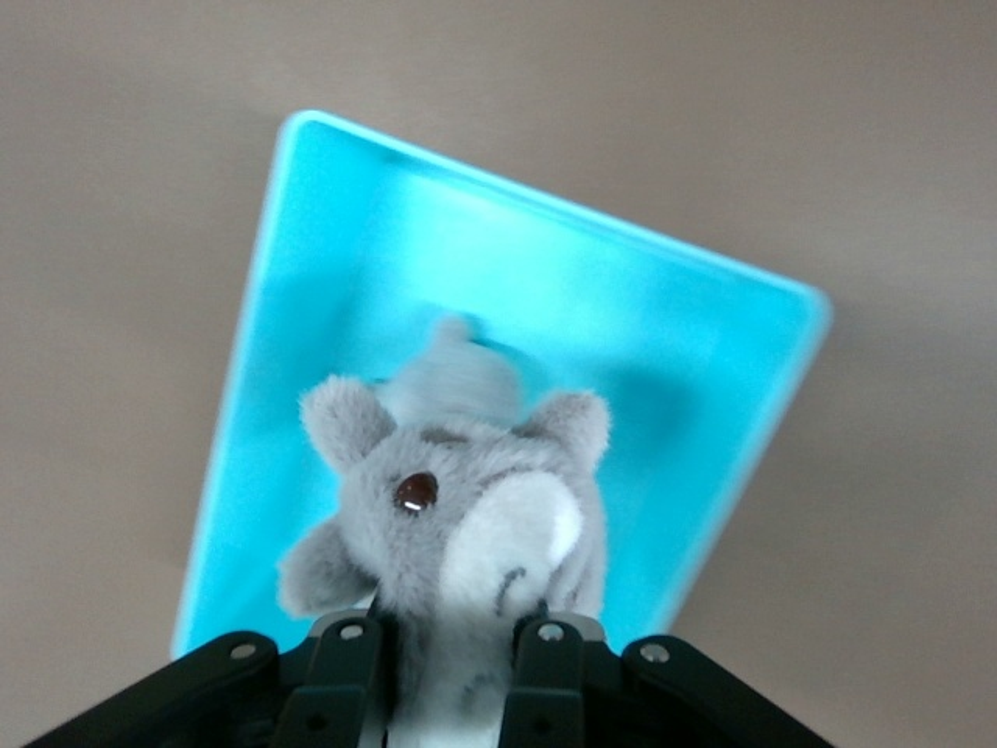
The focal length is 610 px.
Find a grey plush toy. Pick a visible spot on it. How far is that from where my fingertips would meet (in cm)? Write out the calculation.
Where the fingertips would meet: at (465, 609), depth ≈ 16.4 cm
Grey plush toy: at (472, 522), depth ≈ 12.5 cm
Forward = object depth − fingertip depth = 12.5 − 16.4 = -3.9 cm
Right of the fingertips ≈ 0.4 cm
Down from the fingertips ≈ -3.3 cm
Straight-line distance = √(forward² + right² + down²) = √((-3.9)² + 0.4² + (-3.3)²) = 5.1 cm
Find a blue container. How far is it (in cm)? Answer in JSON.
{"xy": [385, 234], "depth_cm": 36.1}
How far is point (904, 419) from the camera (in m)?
0.353
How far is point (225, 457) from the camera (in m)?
0.305
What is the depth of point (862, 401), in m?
0.353
